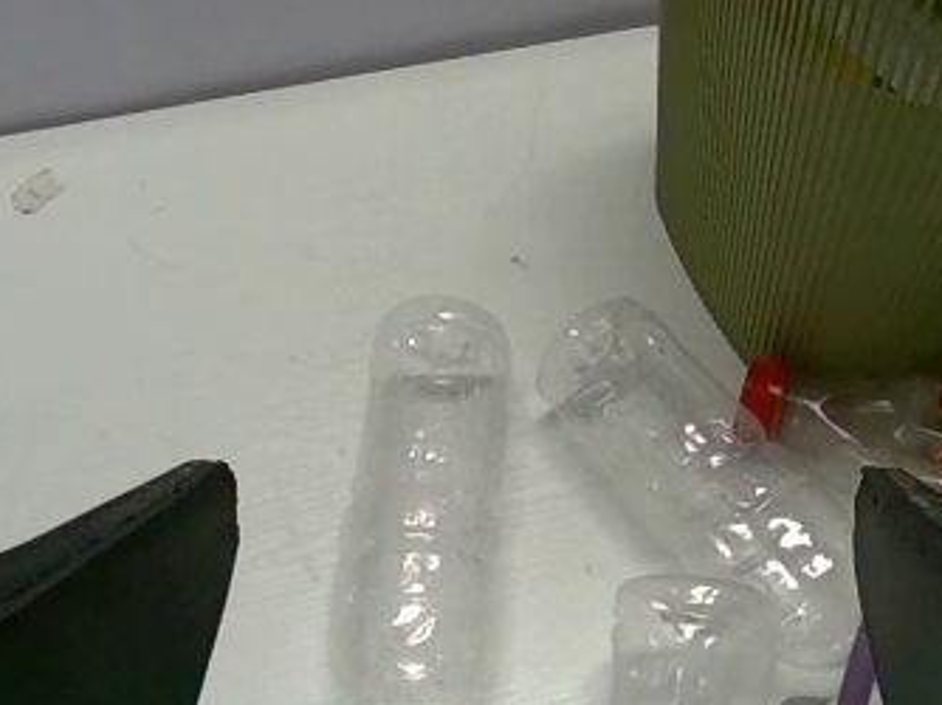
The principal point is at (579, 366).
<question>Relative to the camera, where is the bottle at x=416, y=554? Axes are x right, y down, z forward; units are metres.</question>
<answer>-0.066, 0.076, 0.449</answer>
